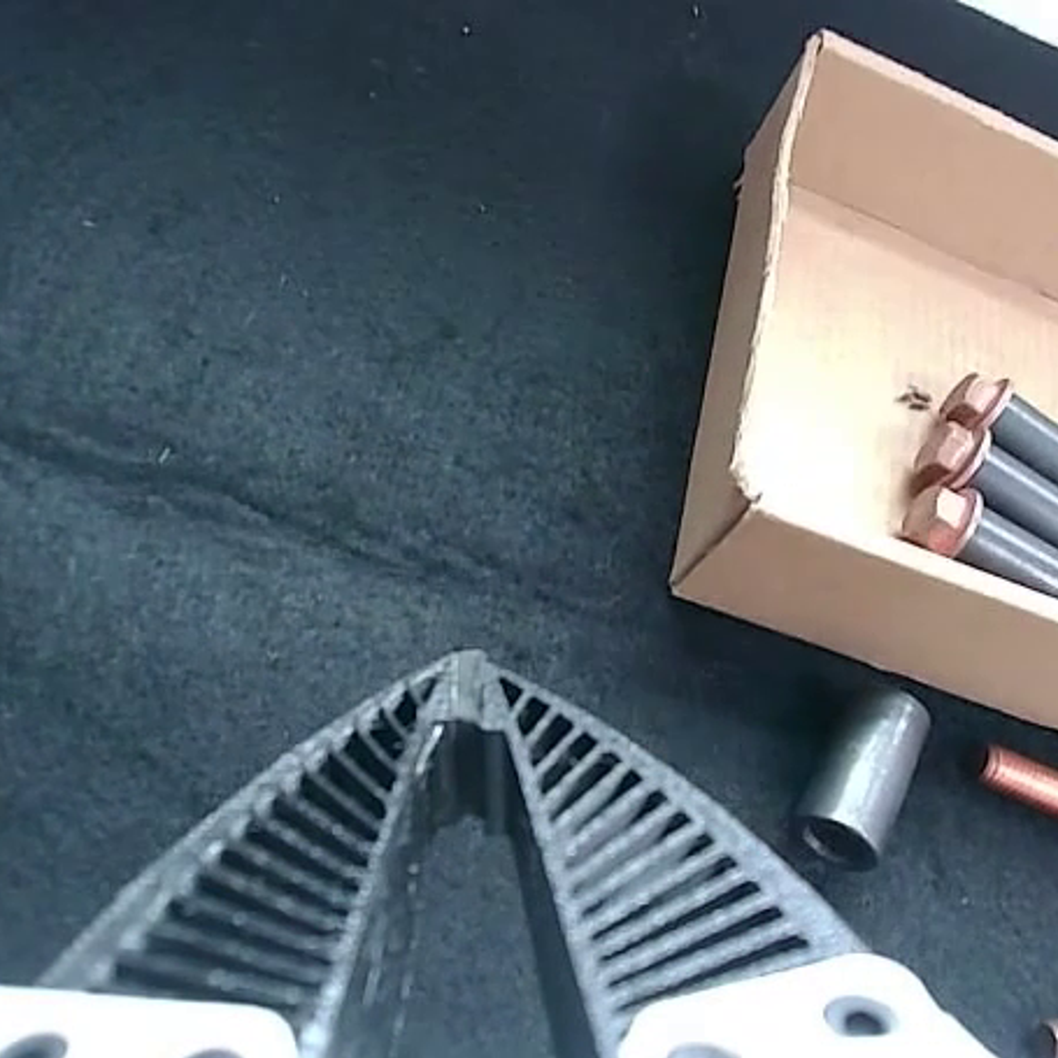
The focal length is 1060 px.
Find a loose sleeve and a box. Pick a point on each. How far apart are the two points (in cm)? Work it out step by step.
Loose sleeve: at (866, 775), depth ~ 20.4 cm
Box: at (942, 615), depth ~ 20.6 cm
Offset across the image ~ 3.4 cm
Depth offset = 20.6 - 20.4 = 0.2 cm
Distance = sqrt(offset across the image**2 + depth offset**2) = sqrt(3.4**2 + 0.2**2) = 3.4 cm
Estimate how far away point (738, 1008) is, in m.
0.08
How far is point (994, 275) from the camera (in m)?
0.31
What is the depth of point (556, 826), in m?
0.10
